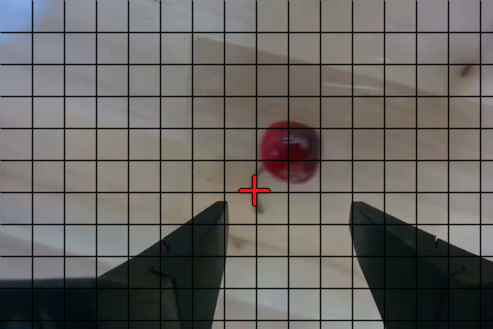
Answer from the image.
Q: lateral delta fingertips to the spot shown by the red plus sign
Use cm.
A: 1.7cm to the left
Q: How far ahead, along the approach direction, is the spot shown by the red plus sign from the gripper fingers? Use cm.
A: approx. 2.2cm
